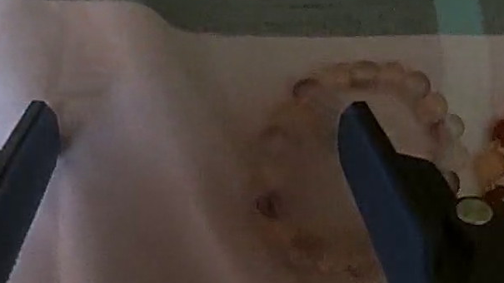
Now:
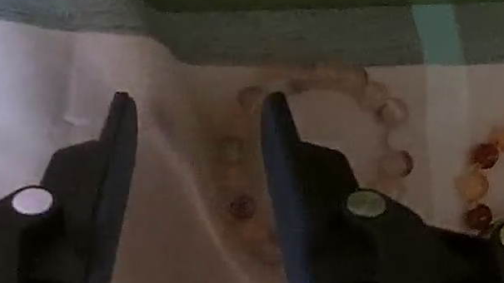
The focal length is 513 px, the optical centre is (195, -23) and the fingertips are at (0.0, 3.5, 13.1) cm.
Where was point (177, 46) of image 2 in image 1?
[174, 14]
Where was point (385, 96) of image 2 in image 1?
[402, 69]
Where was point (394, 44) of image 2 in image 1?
[407, 13]
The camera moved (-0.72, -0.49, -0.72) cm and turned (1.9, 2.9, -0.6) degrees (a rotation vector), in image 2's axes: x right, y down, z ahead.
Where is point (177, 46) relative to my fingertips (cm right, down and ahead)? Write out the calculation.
In image 1: (174, 14)
Lens distortion: small
Corrected for the turn = (174, 14) rotated by (-1.9, -2.9, 0.6) degrees = (147, 31)
Shift in x = 147 - 177 = -30 px
Pixels from centre = 147 - 195 = -48 px
Depth = (focal length * move right - pixels from centre * move ahead) / shift = (513 * (-0.72) - (-48) * (-0.72)) / (-30) = (-369.36 - 34.56) / (-30) = -403.92 / (-30) = 13.5 cm
Right of the camera = (x - centre x) * depth / focal length = (177 - 195) * 13.5 / 513 = -0.5 cm
Down from the camera = (y - centre y) * depth / focal length = (46 - (-23)) * 13.5 / 513 = 1.8 cm
Offset = (right, down, depth) - fingertips = (-0.5, 1.8, 13.5) - (0.0, 3.5, 13.1) = (-0.5, -1.7, 0.4) cm
Between the fingers? maybe
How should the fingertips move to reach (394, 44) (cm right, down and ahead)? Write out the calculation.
In image 1: (407, 13)
Lens distortion: noticeable, but triangulation still works here
Corrected for the turn = (407, 13) rotated by (-1.9, -2.9, 0.6) degrees = (377, 31)
Shift in x = 377 - 394 = -17 px
Pixels from centre = 377 - 195 = 182 px
Depth = (focal length * move right - pixels from centre * move ahead) / shift = (513 * (-0.72) - 182 * (-0.72)) / (-17) = (-369.36 - (-131.04)) / (-17) = -238.32 / (-17) = 14.0 cm
Right of the camera ~ 5.8 cm
Down from the camera ~ 1.9 cm
Offset = (right, down, depth) - fingertips = (5.8, 1.9, 14.0) - (0.0, 3.5, 13.1) = (5.8, -1.6, 0.9) cm
Between the fingers? no
